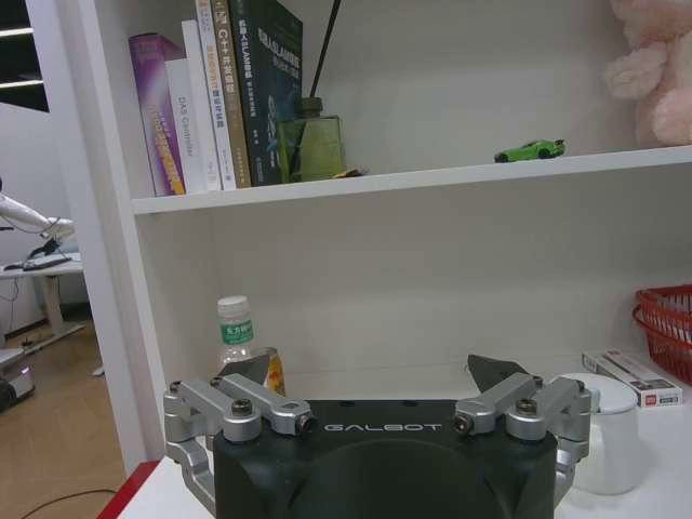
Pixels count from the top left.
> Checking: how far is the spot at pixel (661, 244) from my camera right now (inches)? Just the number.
28.3
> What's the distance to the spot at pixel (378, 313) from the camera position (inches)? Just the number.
30.4
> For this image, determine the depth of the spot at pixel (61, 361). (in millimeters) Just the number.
3207
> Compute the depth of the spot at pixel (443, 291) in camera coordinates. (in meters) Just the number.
0.757
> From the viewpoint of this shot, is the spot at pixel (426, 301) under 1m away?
yes
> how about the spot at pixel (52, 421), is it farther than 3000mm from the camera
no
